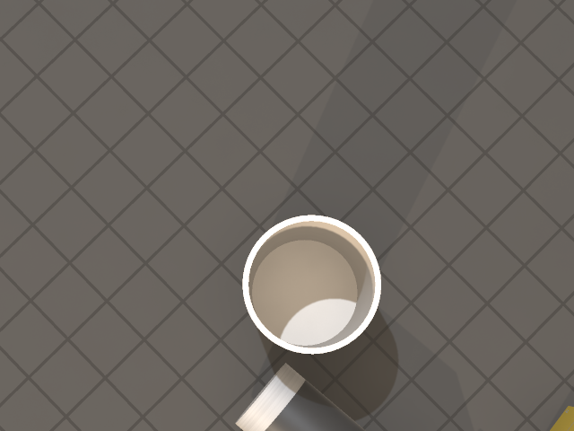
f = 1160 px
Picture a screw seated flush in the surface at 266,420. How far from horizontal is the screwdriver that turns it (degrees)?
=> 67 deg.
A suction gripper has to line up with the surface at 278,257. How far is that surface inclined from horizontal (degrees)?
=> 0 deg.
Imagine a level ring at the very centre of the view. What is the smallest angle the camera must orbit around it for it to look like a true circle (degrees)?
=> 6 deg.
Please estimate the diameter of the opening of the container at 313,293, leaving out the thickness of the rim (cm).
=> 6 cm.
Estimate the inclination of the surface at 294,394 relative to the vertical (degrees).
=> 56 deg.
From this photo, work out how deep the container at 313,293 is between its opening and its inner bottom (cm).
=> 11 cm.
